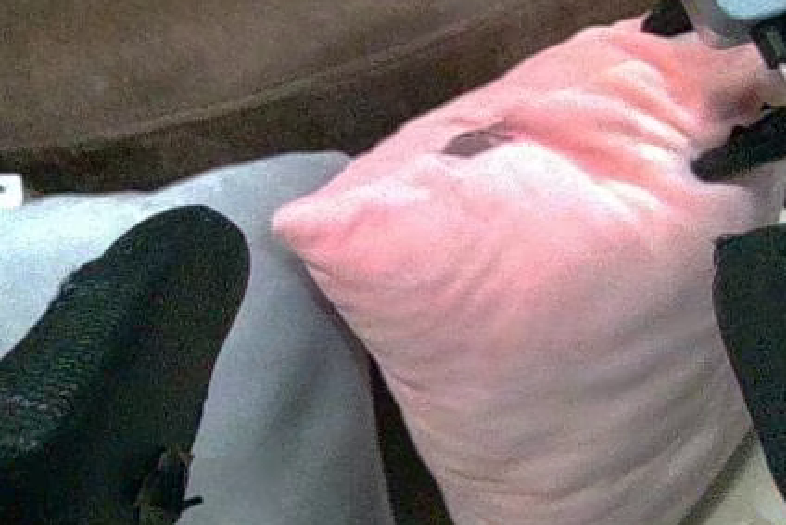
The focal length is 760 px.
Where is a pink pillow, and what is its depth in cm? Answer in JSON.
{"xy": [514, 251], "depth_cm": 31.2}
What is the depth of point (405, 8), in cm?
35.3
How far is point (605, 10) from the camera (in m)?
0.403
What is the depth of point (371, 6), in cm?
35.2
